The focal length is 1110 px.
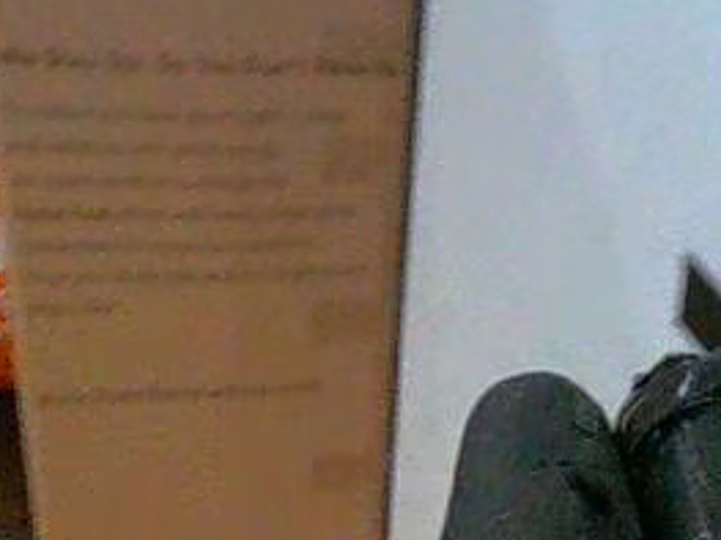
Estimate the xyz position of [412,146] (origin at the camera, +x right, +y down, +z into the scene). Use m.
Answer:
(0.024, -0.054, 0.494)

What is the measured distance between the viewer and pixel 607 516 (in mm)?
69

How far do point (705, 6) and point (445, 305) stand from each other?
231 mm

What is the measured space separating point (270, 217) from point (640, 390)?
404mm

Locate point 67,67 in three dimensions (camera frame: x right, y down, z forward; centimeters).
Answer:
(-11.2, -7.8, 45.8)

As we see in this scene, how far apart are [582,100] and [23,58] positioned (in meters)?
0.241

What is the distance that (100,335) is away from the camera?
1.648ft

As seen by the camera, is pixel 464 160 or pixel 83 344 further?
pixel 83 344

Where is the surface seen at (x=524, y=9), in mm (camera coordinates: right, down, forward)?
(53, -84, 357)

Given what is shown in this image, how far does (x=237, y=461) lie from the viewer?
53.9 cm

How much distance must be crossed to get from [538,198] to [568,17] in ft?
0.189

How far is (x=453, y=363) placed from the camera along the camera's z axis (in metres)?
0.446

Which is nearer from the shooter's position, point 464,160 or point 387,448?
point 464,160

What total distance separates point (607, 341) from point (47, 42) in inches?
10.47

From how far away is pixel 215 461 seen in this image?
537 mm

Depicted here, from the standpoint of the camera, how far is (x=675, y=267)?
25.5 cm

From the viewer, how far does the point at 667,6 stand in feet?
0.852

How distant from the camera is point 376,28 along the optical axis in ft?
1.539

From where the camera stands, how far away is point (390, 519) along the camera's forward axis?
0.566m
